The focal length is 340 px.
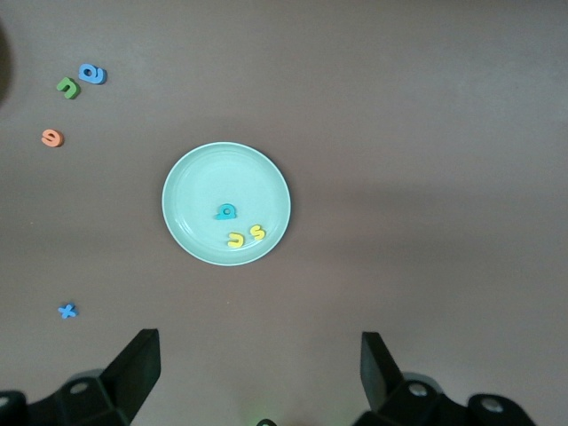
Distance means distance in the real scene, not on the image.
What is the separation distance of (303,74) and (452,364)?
1.978 feet

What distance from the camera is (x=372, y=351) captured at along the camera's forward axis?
128 mm

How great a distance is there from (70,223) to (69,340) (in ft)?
0.74

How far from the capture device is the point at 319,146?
0.54 metres

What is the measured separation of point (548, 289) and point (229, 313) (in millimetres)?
587

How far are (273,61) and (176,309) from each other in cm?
44.5

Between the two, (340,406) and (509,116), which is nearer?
(509,116)

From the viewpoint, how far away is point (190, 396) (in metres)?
0.66

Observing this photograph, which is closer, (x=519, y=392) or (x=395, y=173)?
(x=395, y=173)

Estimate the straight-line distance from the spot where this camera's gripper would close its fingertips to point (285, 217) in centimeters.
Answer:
38.8

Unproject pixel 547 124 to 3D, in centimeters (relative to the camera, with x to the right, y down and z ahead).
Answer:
(41.8, -14.4, 54.5)

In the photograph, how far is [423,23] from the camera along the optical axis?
499mm

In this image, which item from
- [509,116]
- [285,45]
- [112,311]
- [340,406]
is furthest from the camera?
[340,406]

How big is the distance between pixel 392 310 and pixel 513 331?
0.24 m

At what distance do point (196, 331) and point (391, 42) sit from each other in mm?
579

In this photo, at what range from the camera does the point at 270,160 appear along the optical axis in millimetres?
543

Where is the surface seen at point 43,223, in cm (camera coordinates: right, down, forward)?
(-39.8, 1.4, 55.7)

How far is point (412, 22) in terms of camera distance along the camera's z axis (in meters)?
0.50

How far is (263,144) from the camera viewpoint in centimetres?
53.6

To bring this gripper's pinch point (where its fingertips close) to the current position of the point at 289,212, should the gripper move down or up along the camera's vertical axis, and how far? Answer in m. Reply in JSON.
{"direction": "up", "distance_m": 0.063}

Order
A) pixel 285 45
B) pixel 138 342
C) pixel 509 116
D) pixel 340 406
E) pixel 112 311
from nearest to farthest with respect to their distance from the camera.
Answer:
pixel 138 342
pixel 285 45
pixel 509 116
pixel 112 311
pixel 340 406

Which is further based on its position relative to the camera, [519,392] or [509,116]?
[519,392]

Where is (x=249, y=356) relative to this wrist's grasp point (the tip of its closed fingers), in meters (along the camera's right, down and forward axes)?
(-0.058, 0.206, 0.478)

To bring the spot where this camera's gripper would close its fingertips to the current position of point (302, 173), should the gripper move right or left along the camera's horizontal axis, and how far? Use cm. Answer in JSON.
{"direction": "right", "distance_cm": 3.6}

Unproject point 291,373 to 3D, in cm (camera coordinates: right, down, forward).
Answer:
(1.0, 30.4, 65.5)

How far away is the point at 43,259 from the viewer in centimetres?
57.5

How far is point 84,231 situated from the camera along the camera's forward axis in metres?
0.56
